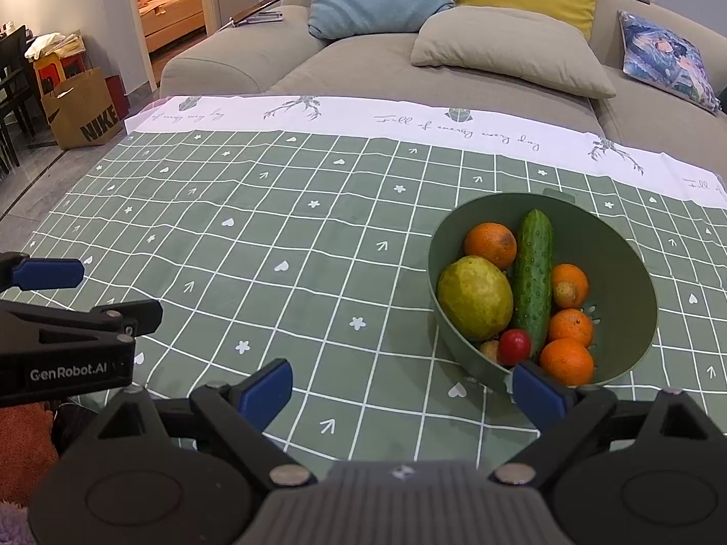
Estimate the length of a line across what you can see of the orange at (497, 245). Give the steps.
Actual span ≈ 4.6 cm
Edge pixels: (467, 233), (516, 253)
Apparent span = √((516 − 467)² + (253 − 233)²) = 53 px
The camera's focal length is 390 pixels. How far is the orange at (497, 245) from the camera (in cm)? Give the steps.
Distance from the camera = focal length × actual span ÷ apparent span = 390 × 4.6 ÷ 53 = 33.8 cm
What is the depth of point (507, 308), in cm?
29.5
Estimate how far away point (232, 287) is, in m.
0.362
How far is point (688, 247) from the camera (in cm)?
42.8
